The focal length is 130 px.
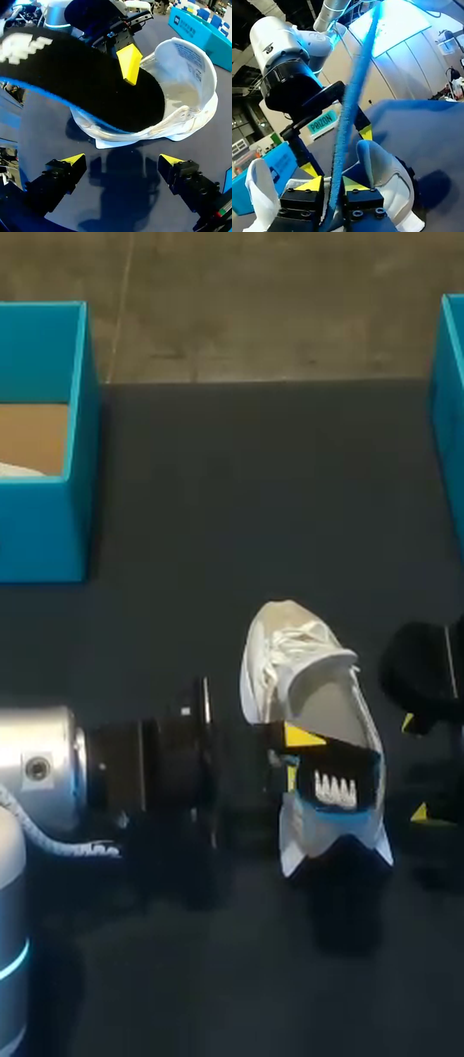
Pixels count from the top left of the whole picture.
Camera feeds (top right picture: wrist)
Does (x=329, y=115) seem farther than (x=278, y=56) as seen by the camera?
Yes

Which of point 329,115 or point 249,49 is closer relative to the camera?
point 329,115

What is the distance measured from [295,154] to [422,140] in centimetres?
25.8

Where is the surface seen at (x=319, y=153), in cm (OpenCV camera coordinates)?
(-13.6, 18.2, 59.7)

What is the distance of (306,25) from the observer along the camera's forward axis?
4437 mm

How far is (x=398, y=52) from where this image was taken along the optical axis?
192.8 centimetres

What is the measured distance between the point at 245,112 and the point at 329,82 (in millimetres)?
6952

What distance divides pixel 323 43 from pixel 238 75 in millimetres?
6776

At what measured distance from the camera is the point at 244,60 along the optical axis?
152.49 inches

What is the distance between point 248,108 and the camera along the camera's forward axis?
611.6 centimetres

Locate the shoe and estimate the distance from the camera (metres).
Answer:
(382, 167), 0.102 metres

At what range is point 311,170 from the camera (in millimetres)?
176

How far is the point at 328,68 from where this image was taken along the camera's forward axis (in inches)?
81.56

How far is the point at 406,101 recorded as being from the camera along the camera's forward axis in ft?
1.872

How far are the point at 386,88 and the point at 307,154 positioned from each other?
6.640 ft

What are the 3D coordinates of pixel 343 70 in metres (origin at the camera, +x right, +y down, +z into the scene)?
(-0.062, -0.754, 2.049)

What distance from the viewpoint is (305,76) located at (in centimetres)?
13.7

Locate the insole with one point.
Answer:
[348,118]

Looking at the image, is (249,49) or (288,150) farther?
(249,49)
